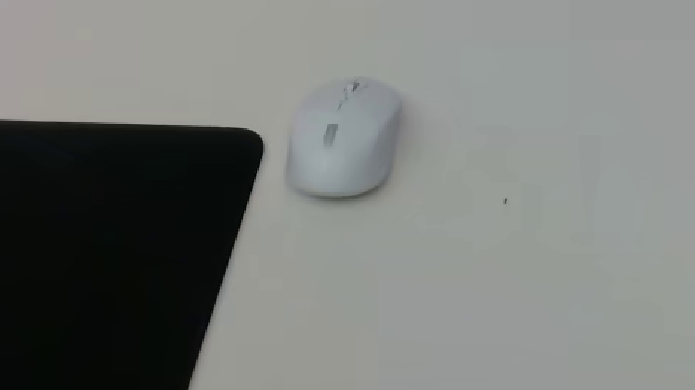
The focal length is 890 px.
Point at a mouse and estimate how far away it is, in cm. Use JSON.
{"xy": [343, 140], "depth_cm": 47.8}
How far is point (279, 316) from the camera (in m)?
0.41
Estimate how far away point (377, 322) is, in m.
0.41
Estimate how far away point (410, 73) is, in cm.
53.2
